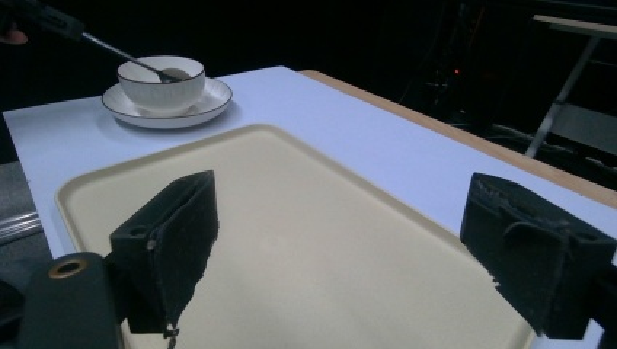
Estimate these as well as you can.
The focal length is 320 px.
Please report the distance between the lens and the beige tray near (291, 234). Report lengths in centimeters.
around 29.4 centimeters
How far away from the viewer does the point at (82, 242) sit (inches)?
around 10.4 inches
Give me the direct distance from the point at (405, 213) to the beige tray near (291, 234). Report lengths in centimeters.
around 12.2 centimeters
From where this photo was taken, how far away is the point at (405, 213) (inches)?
around 12.9 inches
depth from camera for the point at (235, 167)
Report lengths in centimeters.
around 37.5 centimeters
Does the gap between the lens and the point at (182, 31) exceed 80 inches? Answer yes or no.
no
